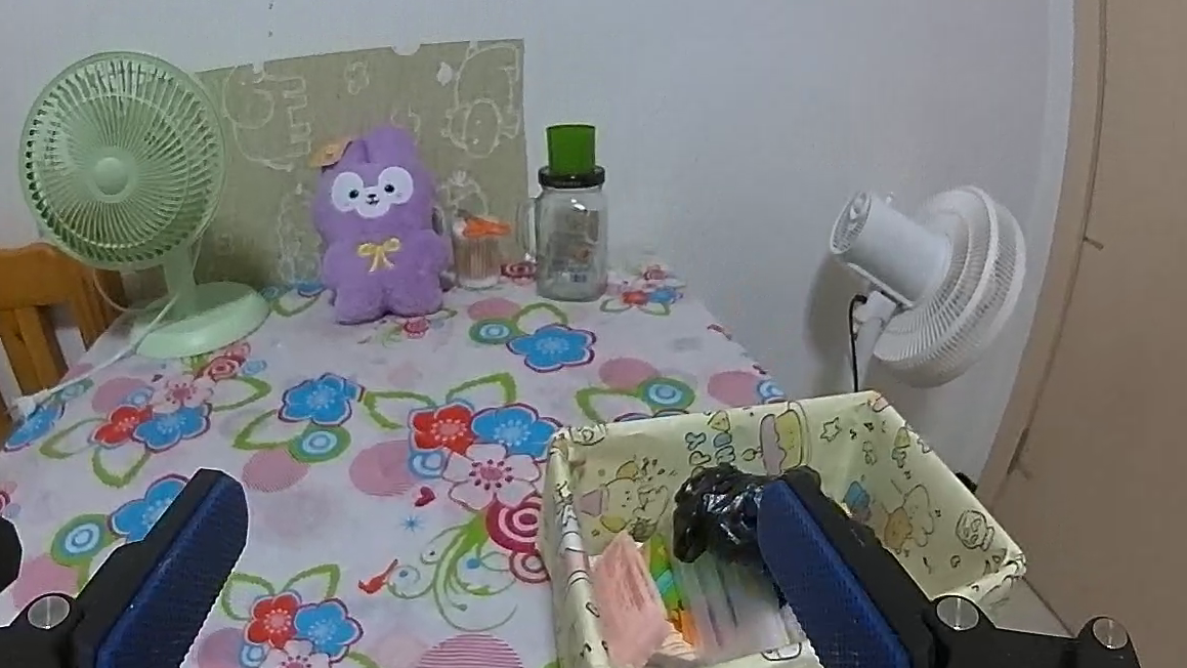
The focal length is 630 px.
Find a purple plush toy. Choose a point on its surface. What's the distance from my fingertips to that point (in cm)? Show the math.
Where the fingertips would meet: at (506, 472), depth ≈ 12.9 cm
Purple plush toy: at (378, 195), depth ≈ 67.9 cm
Ahead = object depth − fingertip depth = 67.9 − 12.9 = 55.0 cm
Right of the fingertips ≈ -13.5 cm
Down from the fingertips ≈ -15.0 cm
Straight-line distance = √(ahead² + right² + down²) = √(55.0² + (-13.5)² + (-15.0)²) = 58.6 cm
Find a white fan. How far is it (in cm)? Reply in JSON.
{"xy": [941, 274], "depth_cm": 68.6}
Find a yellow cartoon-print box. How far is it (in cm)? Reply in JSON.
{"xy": [610, 476], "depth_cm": 31.9}
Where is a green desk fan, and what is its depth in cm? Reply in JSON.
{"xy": [122, 158], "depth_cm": 49.1}
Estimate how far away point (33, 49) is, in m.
0.622
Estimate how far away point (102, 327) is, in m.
0.734
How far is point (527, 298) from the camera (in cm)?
70.9
